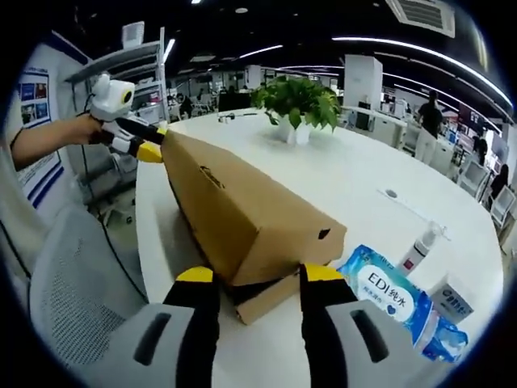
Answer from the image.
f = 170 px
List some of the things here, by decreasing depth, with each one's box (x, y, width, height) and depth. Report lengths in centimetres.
1. small white box: [137, 104, 25, 20], 170.1 cm
2. green potted plant: [252, 76, 89, 68], 56.2 cm

